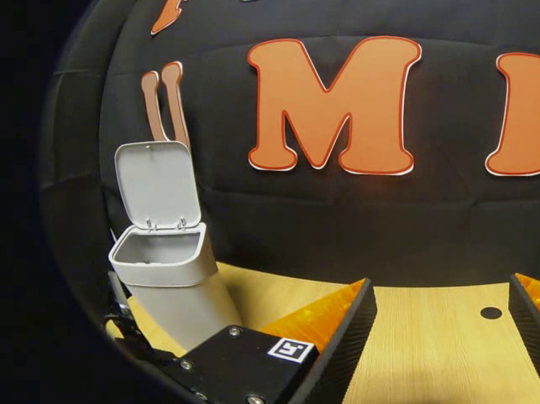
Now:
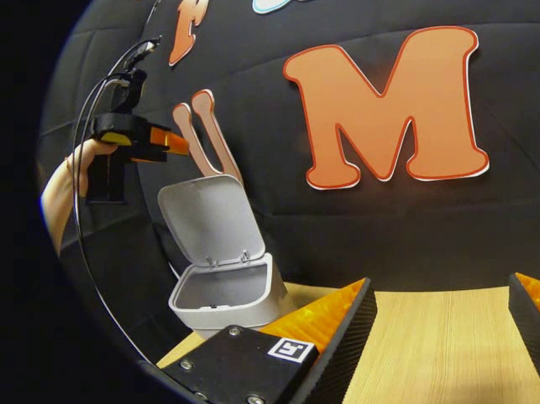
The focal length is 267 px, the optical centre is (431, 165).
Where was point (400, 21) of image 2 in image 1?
[358, 26]
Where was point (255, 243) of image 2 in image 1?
[193, 212]
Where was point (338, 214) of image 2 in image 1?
[270, 197]
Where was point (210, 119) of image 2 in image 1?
[174, 90]
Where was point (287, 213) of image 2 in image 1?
[226, 188]
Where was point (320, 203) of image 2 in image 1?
[257, 182]
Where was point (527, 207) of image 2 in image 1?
[445, 210]
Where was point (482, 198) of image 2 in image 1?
[405, 197]
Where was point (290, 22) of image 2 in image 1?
[265, 12]
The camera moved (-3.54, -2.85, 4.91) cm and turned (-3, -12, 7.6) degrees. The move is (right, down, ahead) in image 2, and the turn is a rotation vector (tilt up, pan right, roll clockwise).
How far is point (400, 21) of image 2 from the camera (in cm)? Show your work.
Same point in image 1: (358, 26)
Lens distortion: too large to triangulate
Depth by eye: about 42.8 cm
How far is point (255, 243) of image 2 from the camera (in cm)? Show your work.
Same point in image 1: (193, 212)
Lens distortion: too large to triangulate
Depth by eye: about 40.6 cm
